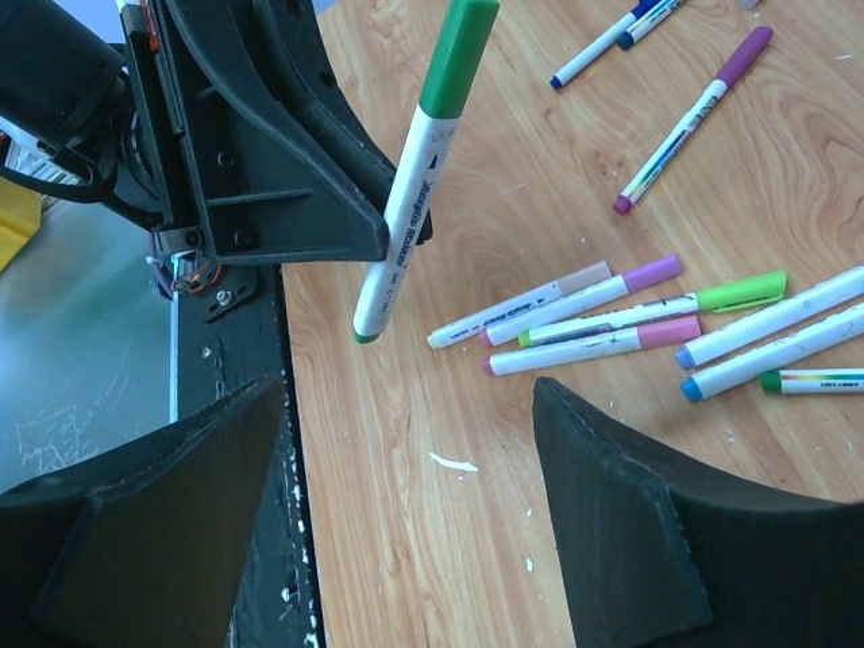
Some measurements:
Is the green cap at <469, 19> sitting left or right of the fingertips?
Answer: Right
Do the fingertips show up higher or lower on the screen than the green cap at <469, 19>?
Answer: Lower
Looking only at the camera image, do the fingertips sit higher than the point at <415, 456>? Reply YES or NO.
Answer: YES
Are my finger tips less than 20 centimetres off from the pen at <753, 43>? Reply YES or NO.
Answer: NO
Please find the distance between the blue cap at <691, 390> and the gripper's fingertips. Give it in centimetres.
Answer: 17.9 centimetres
